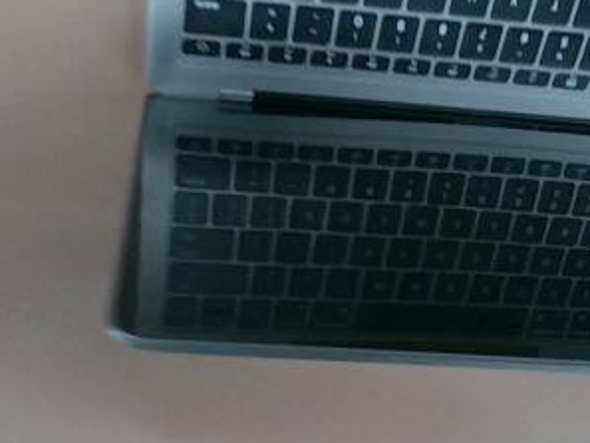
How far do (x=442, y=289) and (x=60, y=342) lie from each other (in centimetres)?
26.2

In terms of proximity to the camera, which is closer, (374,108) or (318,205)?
(318,205)

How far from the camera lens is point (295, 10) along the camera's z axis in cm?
33.9

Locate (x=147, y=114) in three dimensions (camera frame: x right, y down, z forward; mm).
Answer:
(-62, -45, 323)

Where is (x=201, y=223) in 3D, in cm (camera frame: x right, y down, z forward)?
(-2.8, 0.1, 22.7)

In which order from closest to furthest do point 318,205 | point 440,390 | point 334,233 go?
point 334,233, point 318,205, point 440,390

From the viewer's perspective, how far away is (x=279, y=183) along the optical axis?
0.268m

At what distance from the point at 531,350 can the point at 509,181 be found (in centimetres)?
13.1

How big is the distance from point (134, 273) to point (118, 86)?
0.582 ft

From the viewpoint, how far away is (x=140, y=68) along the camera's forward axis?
0.345 m

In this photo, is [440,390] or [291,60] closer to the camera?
[291,60]

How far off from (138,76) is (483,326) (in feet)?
0.706

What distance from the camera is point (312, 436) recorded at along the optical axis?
0.460 metres

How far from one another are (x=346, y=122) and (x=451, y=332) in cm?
18.8

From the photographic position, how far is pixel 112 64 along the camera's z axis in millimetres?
343

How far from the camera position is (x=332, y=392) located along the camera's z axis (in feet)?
1.463

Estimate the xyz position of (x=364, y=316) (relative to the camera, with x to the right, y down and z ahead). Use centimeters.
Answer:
(1.6, 2.3, 18.7)

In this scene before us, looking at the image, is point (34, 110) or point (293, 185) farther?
point (34, 110)

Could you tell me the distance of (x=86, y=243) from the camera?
1.248 feet

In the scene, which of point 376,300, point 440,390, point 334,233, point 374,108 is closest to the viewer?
point 376,300

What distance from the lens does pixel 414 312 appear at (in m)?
0.192

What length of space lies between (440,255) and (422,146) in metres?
0.114

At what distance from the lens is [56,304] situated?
1.295 feet
